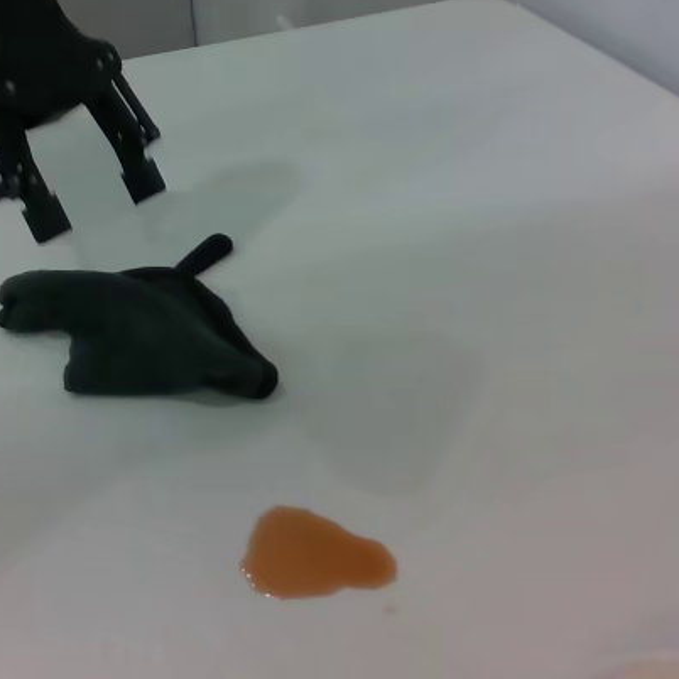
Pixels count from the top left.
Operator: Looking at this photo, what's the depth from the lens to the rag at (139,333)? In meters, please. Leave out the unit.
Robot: 0.448
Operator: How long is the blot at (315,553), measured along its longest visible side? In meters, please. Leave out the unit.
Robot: 0.053
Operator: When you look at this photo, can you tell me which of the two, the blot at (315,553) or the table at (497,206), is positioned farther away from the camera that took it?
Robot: table
